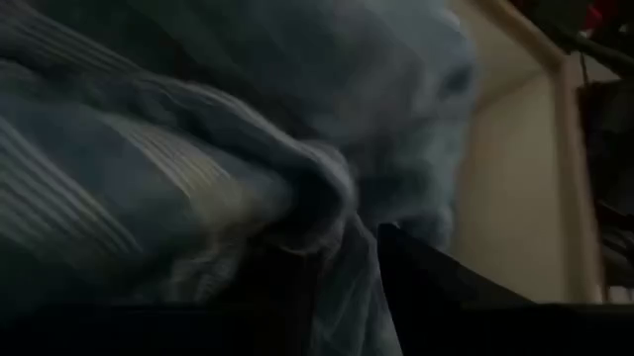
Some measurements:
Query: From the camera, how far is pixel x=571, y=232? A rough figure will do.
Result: roughly 14 centimetres
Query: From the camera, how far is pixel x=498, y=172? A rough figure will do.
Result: roughly 18 centimetres
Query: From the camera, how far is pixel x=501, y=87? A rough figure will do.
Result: roughly 20 centimetres
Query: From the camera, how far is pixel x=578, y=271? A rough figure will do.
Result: roughly 13 centimetres
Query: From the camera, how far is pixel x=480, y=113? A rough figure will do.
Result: roughly 21 centimetres
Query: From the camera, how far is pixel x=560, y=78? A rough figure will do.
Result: roughly 18 centimetres
